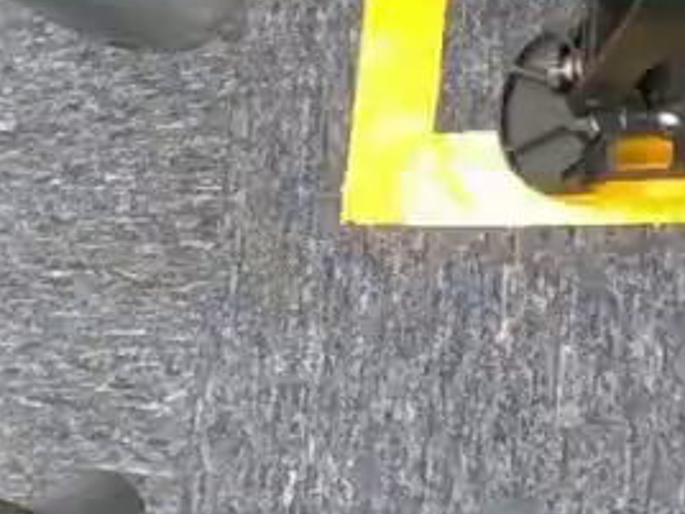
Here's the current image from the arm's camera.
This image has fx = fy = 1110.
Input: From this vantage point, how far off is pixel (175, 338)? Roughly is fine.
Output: 31 in
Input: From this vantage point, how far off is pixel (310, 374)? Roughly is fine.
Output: 29 in
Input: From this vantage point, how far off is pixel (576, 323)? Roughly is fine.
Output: 26 in
